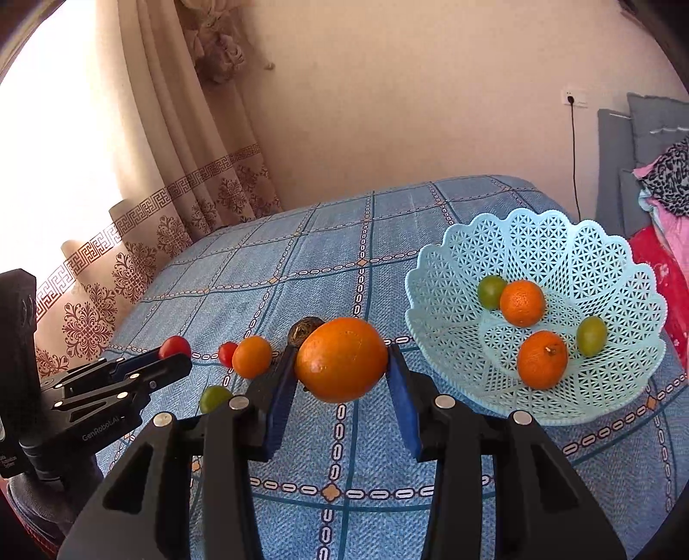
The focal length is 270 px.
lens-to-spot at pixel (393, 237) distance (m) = 0.359
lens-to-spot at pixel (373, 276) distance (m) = 0.306
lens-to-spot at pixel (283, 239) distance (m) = 0.457
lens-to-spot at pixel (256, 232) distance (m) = 0.533
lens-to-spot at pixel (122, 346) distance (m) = 0.332
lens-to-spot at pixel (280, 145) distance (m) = 1.076
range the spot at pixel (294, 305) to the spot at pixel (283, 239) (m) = 0.187
